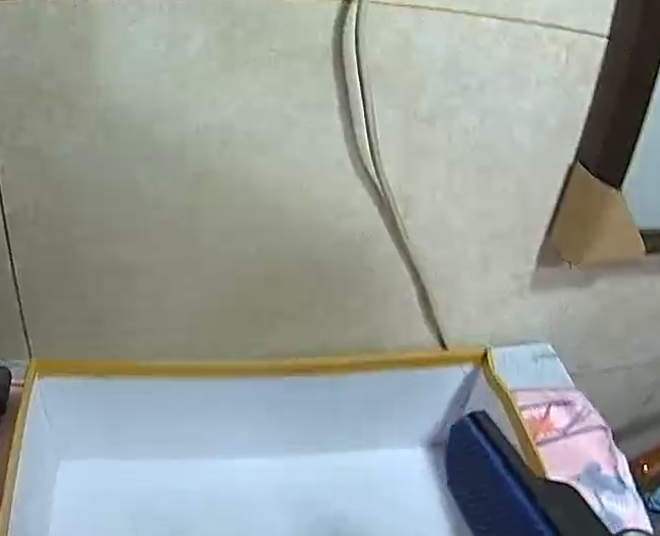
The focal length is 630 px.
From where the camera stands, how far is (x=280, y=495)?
0.45 meters

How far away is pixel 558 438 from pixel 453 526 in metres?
0.15

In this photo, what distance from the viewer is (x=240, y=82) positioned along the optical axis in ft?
1.34

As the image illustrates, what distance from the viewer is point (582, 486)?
1.635ft

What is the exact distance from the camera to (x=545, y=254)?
578 mm

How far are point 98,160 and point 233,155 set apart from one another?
0.319 ft

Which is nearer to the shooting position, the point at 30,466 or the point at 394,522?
the point at 30,466

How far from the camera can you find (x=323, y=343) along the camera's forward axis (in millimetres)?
583

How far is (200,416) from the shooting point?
16.75 inches

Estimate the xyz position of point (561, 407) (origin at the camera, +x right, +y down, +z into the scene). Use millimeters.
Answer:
(225, 131, 561)

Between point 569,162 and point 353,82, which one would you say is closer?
point 353,82

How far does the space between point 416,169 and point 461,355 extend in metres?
0.15

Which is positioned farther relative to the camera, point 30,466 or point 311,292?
point 311,292

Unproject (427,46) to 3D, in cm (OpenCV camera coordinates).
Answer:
(7.4, -15.5, 42.4)

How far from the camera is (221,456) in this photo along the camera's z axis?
0.46 metres

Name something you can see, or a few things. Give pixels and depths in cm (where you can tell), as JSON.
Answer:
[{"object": "yellow-rimmed box", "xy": [253, 369], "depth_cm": 40.5}, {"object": "plugged cable", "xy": [370, 72]}]

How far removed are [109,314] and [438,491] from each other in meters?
0.31

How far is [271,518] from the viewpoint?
1.430 feet
